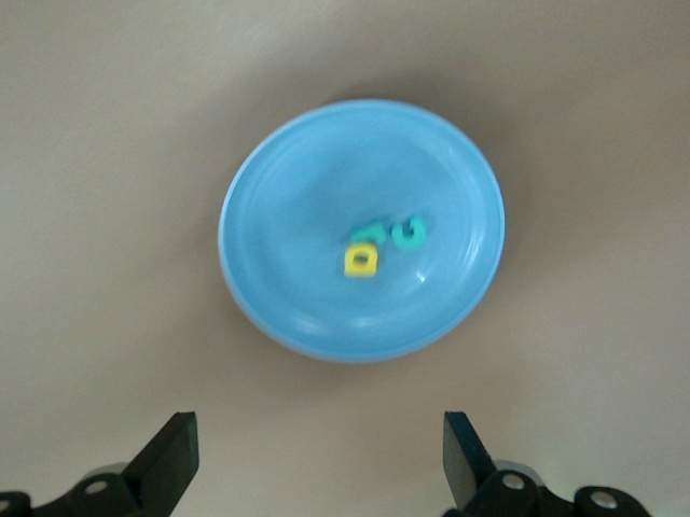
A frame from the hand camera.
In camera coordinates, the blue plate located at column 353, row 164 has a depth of 28.3 cm.
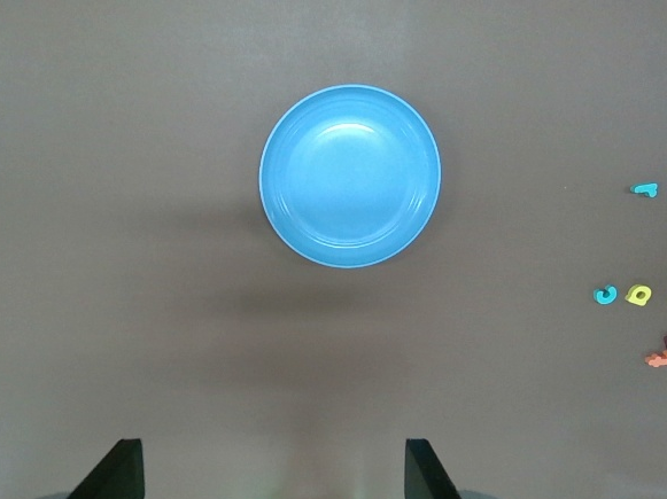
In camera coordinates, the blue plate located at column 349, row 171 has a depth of 49.8 cm.
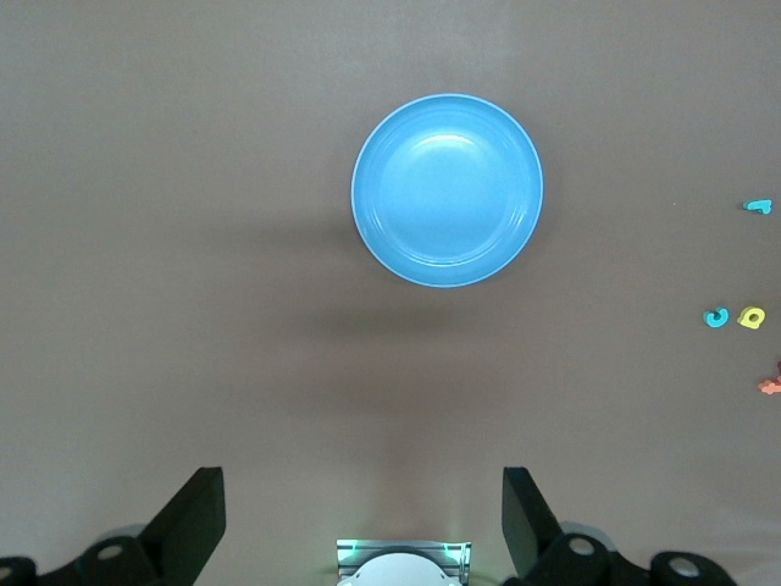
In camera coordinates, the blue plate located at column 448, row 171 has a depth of 49.6 cm.
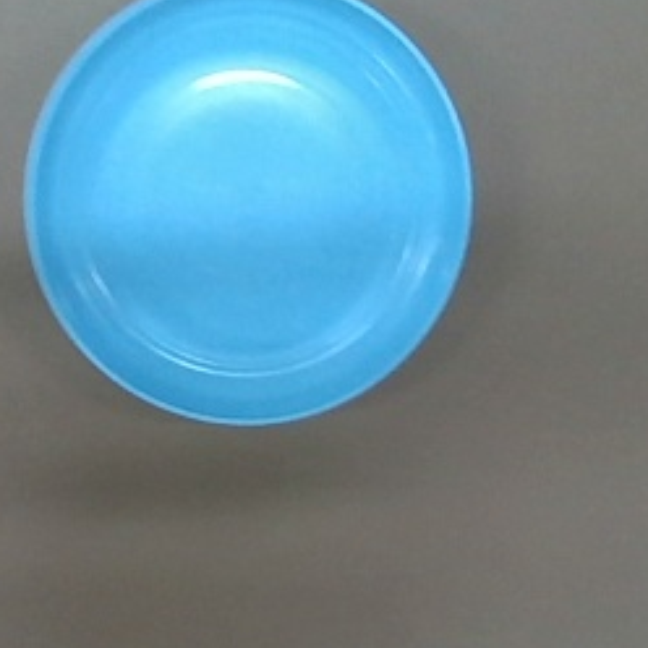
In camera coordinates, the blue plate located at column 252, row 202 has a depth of 46.5 cm.
